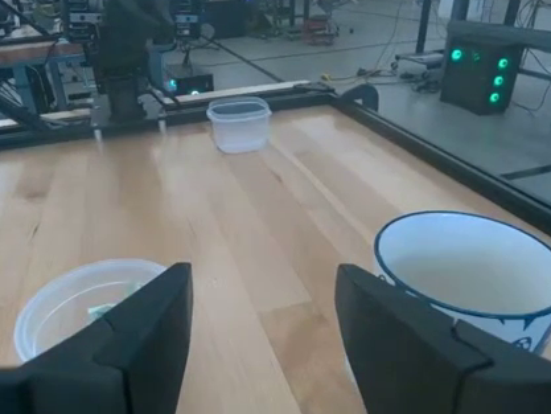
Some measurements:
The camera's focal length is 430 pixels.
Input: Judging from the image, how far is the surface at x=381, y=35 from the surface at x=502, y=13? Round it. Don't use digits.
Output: one hundred twenty-two centimetres
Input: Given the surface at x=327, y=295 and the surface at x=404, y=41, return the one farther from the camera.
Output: the surface at x=404, y=41
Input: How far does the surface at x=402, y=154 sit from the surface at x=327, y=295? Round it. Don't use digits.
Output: thirty-two centimetres
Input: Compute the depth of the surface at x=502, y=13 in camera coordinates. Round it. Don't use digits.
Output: four hundred twenty-nine centimetres
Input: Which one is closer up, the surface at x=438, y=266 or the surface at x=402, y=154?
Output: the surface at x=438, y=266
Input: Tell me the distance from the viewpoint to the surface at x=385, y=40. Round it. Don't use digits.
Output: five hundred four centimetres
